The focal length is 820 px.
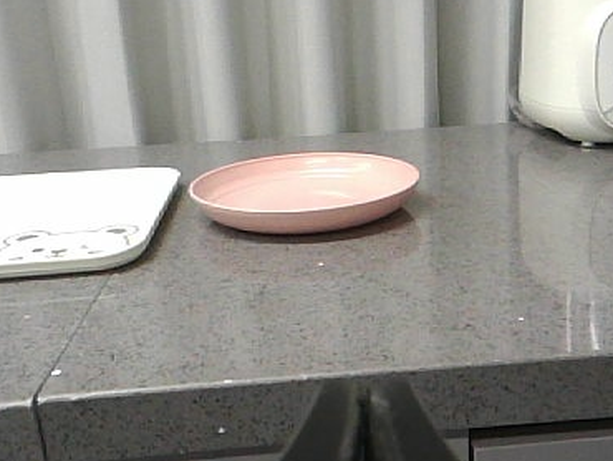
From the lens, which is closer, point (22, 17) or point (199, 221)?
point (199, 221)

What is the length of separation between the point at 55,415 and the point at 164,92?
0.689m

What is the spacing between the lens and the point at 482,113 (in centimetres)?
109.1

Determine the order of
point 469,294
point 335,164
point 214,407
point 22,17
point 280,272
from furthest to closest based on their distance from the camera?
point 22,17
point 335,164
point 280,272
point 469,294
point 214,407

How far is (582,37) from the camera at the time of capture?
2.698ft

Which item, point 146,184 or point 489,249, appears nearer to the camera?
point 489,249

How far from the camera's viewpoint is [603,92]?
2.701ft

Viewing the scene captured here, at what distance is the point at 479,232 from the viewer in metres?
0.632

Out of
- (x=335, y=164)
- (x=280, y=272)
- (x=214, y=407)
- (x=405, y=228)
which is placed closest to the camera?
(x=214, y=407)

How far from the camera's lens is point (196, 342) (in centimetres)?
48.6

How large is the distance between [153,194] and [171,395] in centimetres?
36.6

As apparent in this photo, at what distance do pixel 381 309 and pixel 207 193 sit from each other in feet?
0.883

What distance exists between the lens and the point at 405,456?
0.304 ft

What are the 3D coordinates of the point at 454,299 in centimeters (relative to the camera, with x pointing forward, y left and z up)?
(51.6, -9.4, -4.4)

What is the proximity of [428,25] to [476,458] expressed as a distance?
2.242 ft

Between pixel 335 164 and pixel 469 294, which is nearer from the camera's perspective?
pixel 469 294

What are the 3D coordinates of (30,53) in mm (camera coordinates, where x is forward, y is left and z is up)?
(1051, 339, 218)

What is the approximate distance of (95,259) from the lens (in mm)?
602

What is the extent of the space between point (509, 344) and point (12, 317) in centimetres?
31.5

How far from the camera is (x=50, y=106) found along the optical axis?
1079 millimetres

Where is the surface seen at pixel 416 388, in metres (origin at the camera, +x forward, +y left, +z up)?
(0.438, -0.059, -0.085)

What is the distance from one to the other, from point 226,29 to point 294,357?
2.149ft

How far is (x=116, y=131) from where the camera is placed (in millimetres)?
1060
